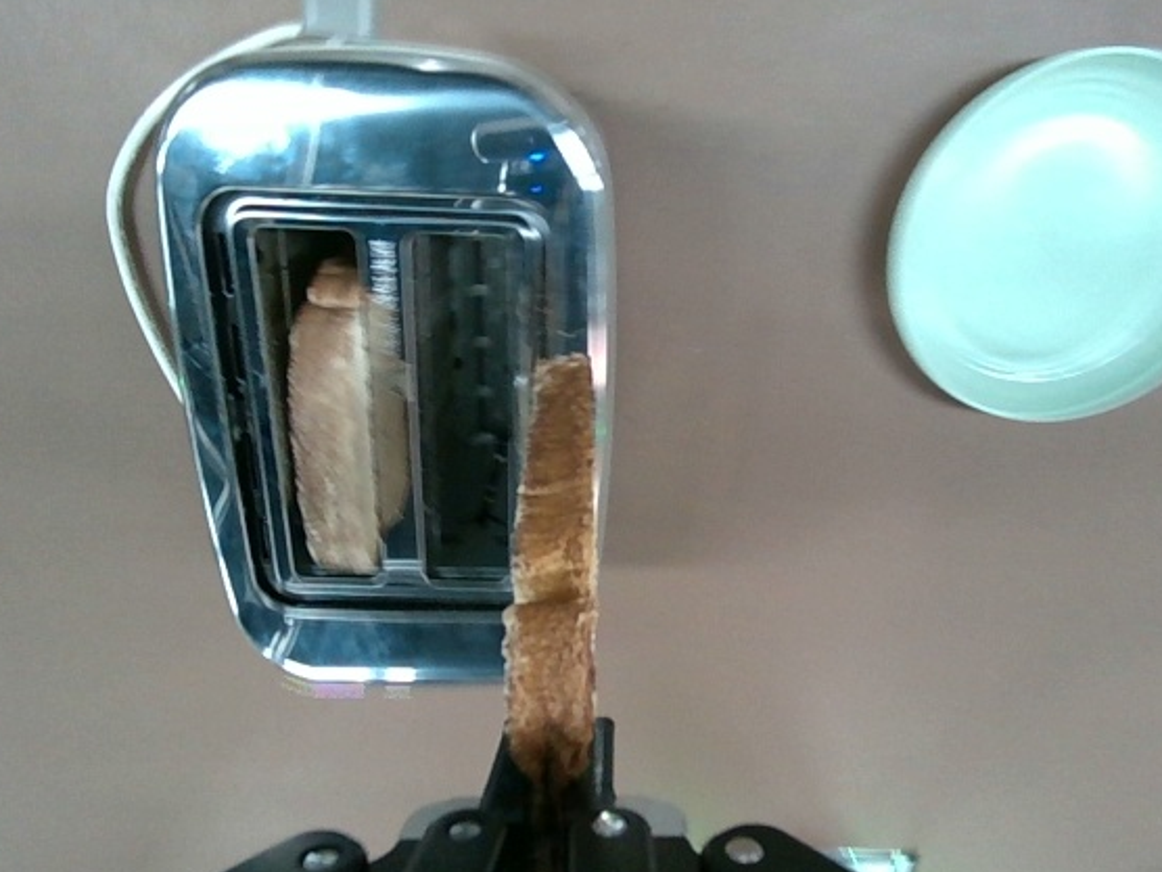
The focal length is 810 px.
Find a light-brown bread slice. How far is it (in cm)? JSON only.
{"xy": [556, 578], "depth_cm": 13.9}
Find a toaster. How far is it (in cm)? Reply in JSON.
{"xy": [385, 180], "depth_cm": 25.9}
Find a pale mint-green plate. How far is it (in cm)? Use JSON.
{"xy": [1083, 231], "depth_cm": 44.9}
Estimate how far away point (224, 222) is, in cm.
26.5
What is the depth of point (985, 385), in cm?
47.7
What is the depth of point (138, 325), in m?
0.46
